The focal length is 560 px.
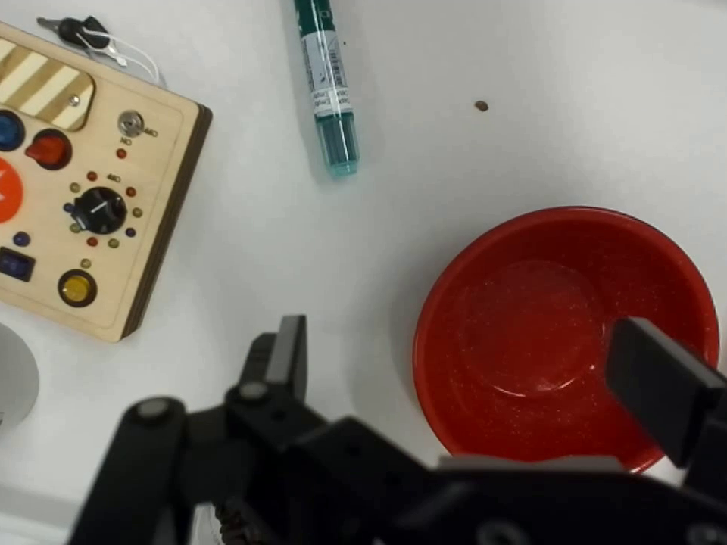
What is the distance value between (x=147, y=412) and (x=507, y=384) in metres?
0.287

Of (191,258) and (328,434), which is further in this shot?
(191,258)

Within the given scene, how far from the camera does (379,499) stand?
0.081 meters

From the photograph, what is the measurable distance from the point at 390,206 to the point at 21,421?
0.930 feet

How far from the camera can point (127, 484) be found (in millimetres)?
89

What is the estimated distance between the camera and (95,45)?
325 mm

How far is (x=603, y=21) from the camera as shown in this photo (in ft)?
1.061

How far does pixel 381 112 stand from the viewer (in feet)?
1.092

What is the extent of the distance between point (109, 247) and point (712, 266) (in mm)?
361

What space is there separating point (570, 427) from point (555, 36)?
9.14 inches

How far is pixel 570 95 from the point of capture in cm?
33.0

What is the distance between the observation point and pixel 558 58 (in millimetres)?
327

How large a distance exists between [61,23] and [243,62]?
10.8cm

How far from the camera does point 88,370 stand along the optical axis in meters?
0.359

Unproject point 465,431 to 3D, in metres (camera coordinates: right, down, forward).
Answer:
(0.058, 0.091, 0.320)

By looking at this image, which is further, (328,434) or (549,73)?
(549,73)

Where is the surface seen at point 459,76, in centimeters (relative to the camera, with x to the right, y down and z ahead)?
(5.6, -11.6, 32.9)

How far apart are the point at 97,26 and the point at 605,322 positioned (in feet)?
1.161

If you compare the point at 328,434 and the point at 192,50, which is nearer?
the point at 328,434

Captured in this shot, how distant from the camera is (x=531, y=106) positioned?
0.331 meters

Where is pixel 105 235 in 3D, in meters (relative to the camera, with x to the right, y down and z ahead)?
(-0.148, -0.022, 0.316)
